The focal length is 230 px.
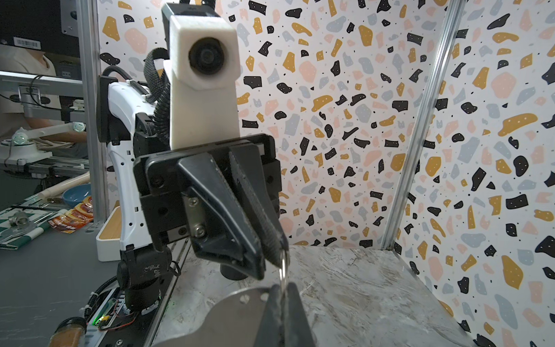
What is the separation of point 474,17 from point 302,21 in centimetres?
49.9

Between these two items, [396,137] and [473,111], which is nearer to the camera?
[473,111]

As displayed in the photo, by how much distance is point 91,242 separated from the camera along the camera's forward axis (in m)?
0.669

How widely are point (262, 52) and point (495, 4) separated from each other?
2.101ft

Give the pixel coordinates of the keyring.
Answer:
(284,269)

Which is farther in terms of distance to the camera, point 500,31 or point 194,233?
point 500,31

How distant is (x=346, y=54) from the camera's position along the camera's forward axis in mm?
718

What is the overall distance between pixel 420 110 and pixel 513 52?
0.265m

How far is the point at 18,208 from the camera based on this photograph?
76.9 centimetres

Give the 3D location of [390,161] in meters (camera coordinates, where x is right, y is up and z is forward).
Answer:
(0.414, 0.041, 0.824)

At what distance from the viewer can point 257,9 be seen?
66.5 cm

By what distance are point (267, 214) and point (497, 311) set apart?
714 mm

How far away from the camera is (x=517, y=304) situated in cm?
49.3

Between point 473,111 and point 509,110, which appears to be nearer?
point 509,110

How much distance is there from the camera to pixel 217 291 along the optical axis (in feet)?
1.900

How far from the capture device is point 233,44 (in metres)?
0.123

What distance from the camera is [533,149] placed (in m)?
0.483

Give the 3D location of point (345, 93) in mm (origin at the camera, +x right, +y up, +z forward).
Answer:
(229, 250, 750)
